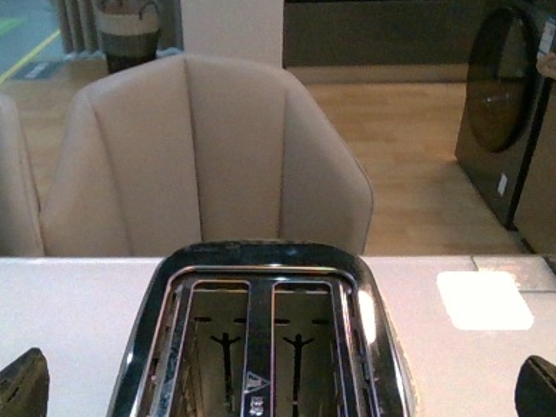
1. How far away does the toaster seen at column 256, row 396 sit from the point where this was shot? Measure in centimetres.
Approx. 28.7 centimetres
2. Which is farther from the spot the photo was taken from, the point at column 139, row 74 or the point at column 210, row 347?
The point at column 139, row 74
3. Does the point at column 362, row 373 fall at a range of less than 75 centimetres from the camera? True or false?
True
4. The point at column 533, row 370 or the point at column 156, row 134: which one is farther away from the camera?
The point at column 156, row 134
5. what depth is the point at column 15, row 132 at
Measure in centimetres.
Approx. 79.7 centimetres
